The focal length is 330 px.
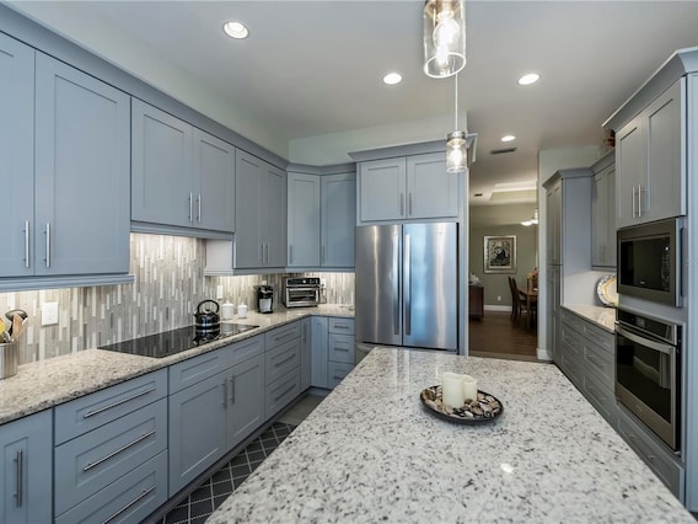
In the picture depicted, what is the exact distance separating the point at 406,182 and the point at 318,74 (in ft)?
3.90

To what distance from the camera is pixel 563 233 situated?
416 centimetres

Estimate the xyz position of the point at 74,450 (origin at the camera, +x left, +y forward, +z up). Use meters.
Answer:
(1.21, 1.40, -0.83)

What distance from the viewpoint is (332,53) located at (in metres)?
2.40

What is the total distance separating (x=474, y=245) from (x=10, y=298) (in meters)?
9.82

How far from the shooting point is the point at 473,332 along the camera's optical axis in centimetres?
683

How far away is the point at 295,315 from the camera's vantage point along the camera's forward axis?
3336 millimetres

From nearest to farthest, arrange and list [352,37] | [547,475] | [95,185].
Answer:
[547,475], [95,185], [352,37]

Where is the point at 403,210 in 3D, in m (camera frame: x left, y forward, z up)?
(-0.51, 3.12, 0.48)

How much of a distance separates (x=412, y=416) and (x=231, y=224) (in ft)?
7.33

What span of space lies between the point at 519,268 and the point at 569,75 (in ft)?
24.4

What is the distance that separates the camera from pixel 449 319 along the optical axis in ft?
9.41

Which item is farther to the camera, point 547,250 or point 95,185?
point 547,250

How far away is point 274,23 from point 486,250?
349 inches

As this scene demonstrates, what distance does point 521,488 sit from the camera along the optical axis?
0.79 metres

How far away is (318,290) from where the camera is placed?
3.99 meters

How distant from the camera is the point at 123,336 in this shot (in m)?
2.18

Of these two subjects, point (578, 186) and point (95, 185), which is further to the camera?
point (578, 186)

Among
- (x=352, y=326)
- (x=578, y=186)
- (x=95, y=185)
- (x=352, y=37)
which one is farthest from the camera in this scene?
(x=578, y=186)

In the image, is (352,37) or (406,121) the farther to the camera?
(406,121)

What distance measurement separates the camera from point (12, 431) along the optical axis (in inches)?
47.2

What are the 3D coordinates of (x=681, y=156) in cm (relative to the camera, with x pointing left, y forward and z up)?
(-170, 175, 54)

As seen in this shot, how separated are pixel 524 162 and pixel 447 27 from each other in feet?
17.2
